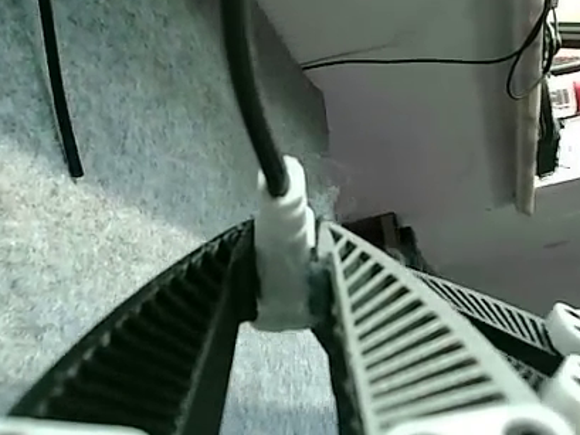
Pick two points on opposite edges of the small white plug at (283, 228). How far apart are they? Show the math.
Real size: about 3.5 cm
Opposite edges: (282, 331), (285, 156)
Size in pixels = sqrt((285 - 282)^2 + (331 - 156)^2) = 175 px
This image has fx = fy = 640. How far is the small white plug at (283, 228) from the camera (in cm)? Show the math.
Distance from the camera = focal length * real size / size in pixels = 640 * 3.5 / 175 = 12.8 cm
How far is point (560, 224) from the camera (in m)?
1.30
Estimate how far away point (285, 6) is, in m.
0.64
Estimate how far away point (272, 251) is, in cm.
12.1
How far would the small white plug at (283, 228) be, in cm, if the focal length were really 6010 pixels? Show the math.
Distance from the camera = focal length * real size / size in pixels = 6010 * 3.5 / 175 = 120.2 cm
